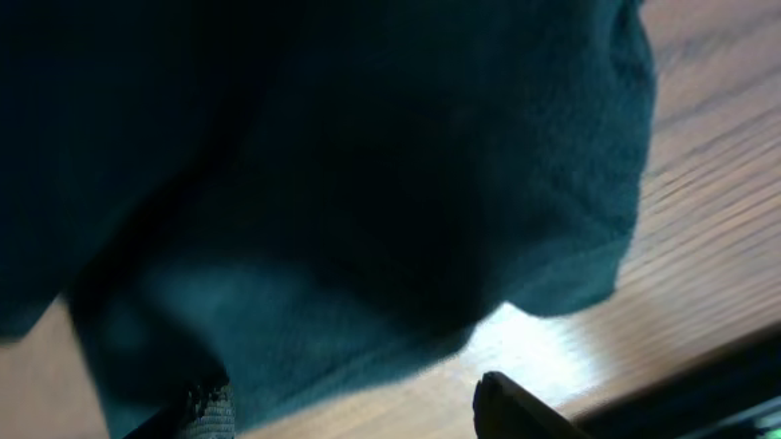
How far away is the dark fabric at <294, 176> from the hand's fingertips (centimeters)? Distance is 4.9 centimeters.
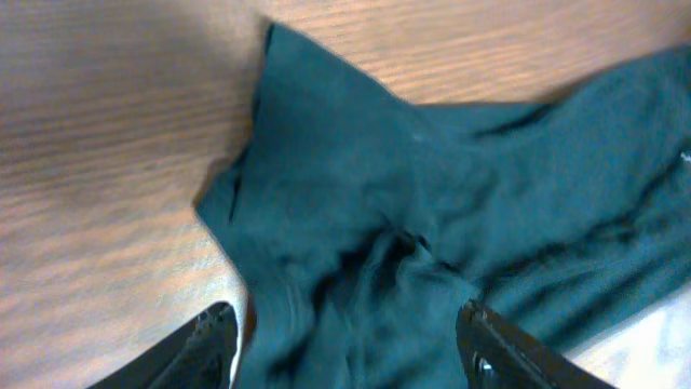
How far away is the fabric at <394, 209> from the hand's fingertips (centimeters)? Distance is 13.7 centimeters.
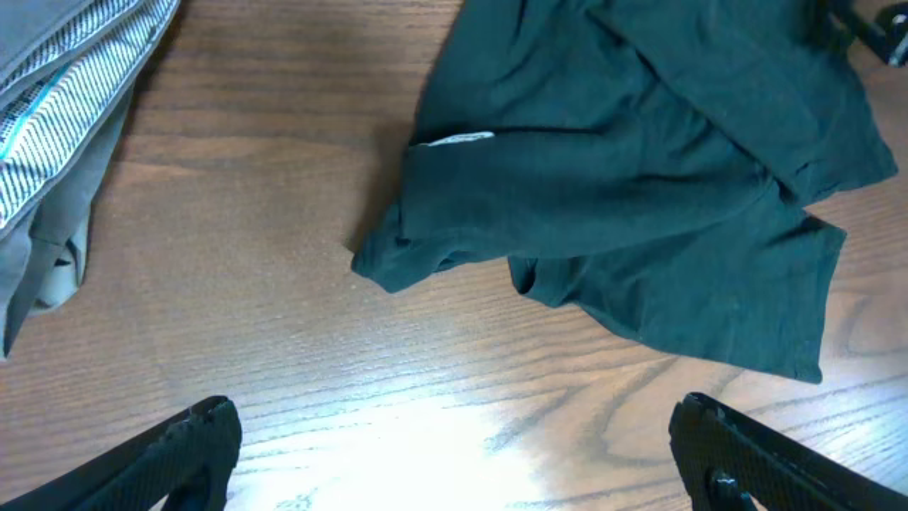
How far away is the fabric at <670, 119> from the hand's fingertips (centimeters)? Distance is 32.8 centimeters.
